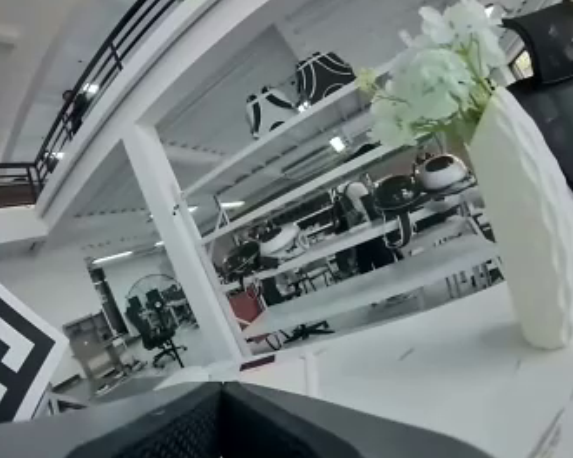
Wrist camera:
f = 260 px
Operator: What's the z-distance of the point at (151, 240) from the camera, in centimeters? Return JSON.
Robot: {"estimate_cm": 539.4}
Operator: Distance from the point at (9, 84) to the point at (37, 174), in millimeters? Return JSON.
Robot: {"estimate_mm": 2342}
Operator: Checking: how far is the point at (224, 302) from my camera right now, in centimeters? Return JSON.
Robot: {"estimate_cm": 201.2}
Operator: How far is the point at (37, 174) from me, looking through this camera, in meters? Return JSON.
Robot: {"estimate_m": 2.872}
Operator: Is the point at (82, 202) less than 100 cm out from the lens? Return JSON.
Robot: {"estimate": false}
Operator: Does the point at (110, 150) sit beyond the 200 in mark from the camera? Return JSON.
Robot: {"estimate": false}
